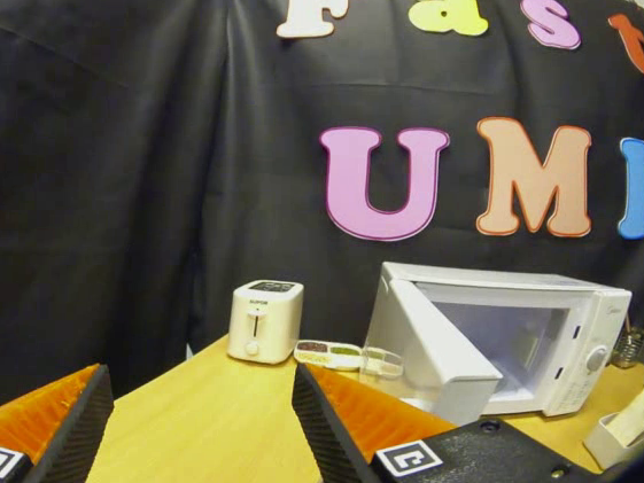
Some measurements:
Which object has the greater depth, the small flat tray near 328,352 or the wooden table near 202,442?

The small flat tray.

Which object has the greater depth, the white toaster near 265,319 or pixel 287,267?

Pixel 287,267.

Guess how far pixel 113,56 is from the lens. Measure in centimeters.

~53.4 centimeters.

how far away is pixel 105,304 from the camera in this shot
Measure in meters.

~0.592 meters.

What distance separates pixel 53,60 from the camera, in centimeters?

~40.1 centimeters.

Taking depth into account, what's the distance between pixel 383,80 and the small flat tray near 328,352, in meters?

~0.743 meters.

